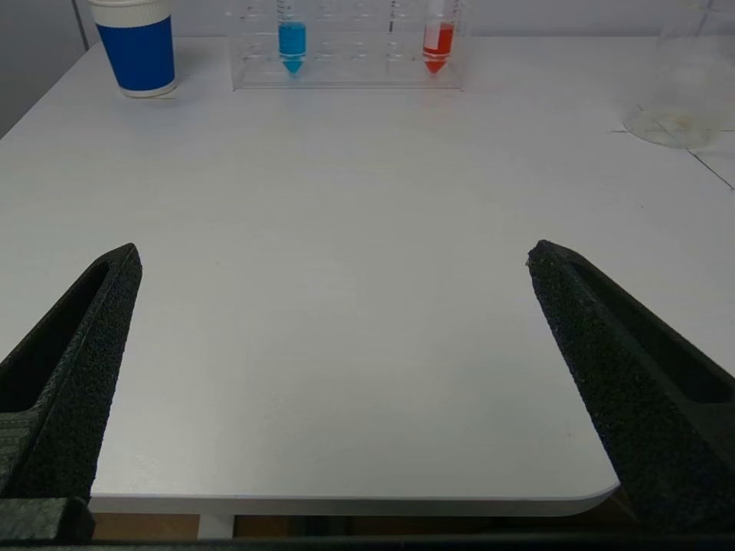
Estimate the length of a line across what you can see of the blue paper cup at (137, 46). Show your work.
Real span ≈ 6.3 cm
Edge pixels: (106, 49), (171, 44)
Span in pixels = √((171 - 106)² + (49 - 44)²) = 65 px
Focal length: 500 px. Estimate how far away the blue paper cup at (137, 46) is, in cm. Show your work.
Depth = focal length · real span / span in pixels = 500 · 6.3 / 65 = 48.5 cm
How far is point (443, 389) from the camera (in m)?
0.25
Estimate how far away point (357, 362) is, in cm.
26.1
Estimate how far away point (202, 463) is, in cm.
22.1
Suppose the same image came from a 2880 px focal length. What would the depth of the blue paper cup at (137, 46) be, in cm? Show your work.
Depth = focal length · real span / span in pixels = 2880 · 6.3 / 65 = 279.1 cm
